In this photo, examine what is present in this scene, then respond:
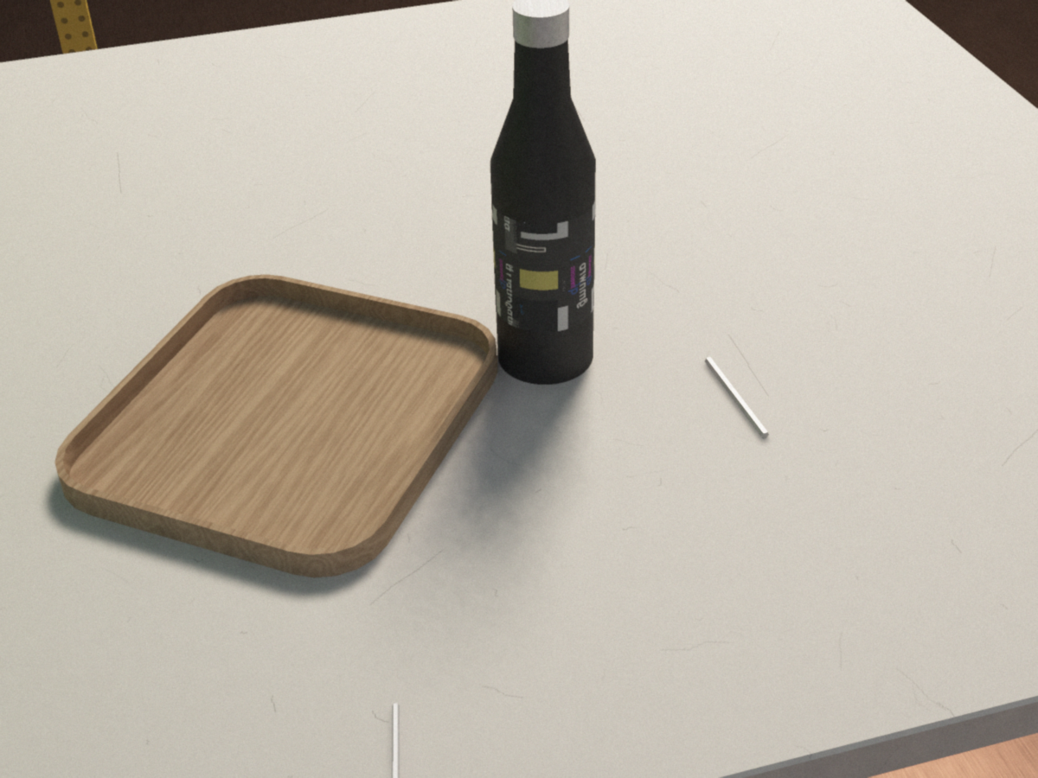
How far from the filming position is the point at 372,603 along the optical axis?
719mm

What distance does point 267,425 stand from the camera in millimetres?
827

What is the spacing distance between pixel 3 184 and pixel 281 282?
0.284m

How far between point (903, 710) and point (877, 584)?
80 mm

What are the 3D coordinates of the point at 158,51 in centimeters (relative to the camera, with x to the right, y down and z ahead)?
(-31.7, -29.7, 123.3)

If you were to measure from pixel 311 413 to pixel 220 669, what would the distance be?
0.633 ft

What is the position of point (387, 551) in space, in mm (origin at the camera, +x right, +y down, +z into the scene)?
(-70, 87, 749)

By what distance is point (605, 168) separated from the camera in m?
1.058

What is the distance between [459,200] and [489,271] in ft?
0.318

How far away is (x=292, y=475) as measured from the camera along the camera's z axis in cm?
79.3

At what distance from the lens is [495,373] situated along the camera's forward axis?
86.0 cm

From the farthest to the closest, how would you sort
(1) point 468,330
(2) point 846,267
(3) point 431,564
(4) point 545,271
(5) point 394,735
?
(2) point 846,267 > (1) point 468,330 > (4) point 545,271 > (3) point 431,564 > (5) point 394,735

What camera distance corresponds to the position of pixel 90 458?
808mm

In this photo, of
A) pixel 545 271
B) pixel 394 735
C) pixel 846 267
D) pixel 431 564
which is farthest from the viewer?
pixel 846 267

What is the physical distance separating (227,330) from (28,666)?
278 millimetres

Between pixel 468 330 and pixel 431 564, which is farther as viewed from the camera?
pixel 468 330

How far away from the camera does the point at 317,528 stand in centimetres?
75.9

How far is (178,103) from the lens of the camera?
1.155m

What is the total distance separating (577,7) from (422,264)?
1.428 feet

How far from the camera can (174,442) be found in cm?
81.7

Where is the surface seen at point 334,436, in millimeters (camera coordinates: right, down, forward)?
(-108, 28, 818)

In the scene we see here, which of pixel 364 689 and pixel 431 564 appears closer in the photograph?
pixel 364 689

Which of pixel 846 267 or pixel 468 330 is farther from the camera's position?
pixel 846 267
